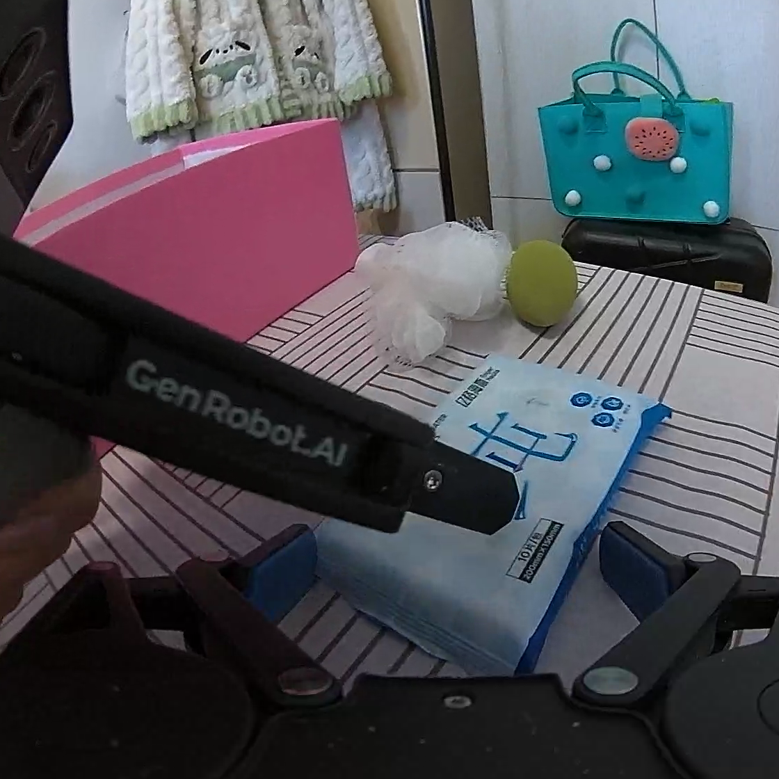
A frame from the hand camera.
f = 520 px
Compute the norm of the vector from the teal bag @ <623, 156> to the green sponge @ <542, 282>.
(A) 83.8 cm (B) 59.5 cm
(B) 59.5 cm
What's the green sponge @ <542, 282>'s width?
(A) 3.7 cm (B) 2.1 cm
(A) 3.7 cm
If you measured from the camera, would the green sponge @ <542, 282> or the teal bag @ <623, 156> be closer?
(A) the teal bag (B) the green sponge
(B) the green sponge
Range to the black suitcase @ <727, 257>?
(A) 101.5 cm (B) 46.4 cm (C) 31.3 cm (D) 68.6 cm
(D) 68.6 cm
